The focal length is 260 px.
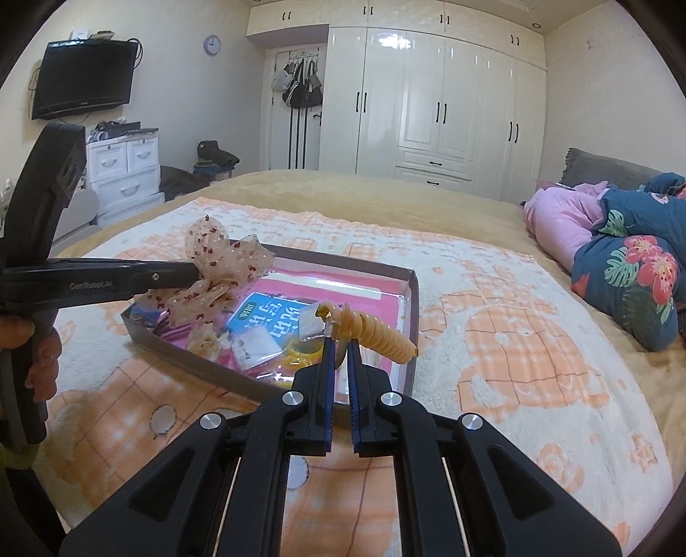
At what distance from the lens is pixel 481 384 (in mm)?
221

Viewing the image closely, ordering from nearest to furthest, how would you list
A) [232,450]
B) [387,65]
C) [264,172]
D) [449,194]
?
1. [232,450]
2. [449,194]
3. [264,172]
4. [387,65]

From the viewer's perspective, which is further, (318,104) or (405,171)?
(318,104)

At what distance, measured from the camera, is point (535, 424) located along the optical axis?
0.560 feet

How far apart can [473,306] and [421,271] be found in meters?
0.110

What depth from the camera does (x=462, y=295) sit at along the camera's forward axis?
0.365 meters

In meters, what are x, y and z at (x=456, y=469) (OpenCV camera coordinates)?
(0.034, 0.055, 0.057)

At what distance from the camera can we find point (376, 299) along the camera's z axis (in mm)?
348

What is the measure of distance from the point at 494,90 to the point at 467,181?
1096 mm

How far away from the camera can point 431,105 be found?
2.039 m

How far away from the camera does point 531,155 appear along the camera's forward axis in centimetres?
197.1

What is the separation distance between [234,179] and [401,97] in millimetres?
1929

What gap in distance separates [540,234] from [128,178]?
2.001 meters

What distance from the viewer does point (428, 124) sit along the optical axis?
7.052 feet

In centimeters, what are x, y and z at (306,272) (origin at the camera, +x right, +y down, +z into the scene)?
(-5.0, -1.4, 38.7)

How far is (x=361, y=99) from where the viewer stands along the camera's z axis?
2158 millimetres

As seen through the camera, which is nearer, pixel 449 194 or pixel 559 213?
pixel 559 213
